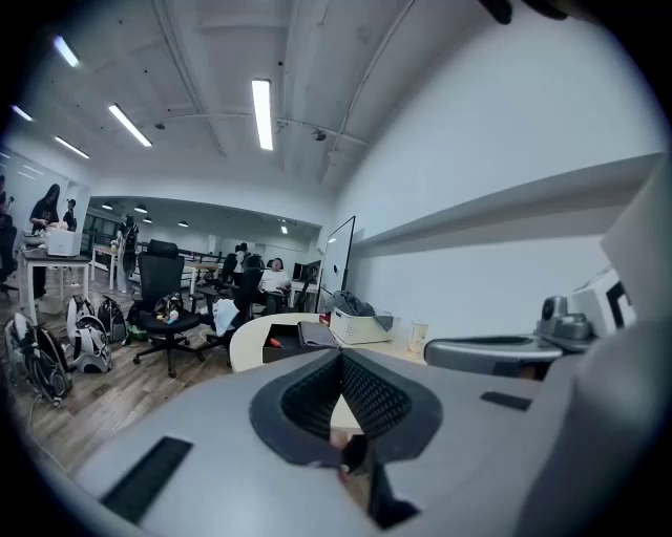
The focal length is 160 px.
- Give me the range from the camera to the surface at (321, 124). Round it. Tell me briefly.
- Depth: 1.8 m.
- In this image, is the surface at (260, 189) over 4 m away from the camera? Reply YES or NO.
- NO
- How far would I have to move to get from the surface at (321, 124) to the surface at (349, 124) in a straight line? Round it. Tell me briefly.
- approx 0.4 m
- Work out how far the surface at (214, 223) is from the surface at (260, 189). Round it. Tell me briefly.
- roughly 1.9 m
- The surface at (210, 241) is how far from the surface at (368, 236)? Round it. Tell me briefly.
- 4.4 m or so.
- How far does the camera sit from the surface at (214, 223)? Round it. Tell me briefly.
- The camera is 3.7 m from the surface at (214, 223).
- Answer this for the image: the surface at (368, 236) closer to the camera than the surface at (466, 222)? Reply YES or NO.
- NO
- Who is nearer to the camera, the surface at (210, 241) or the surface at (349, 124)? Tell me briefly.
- the surface at (349, 124)
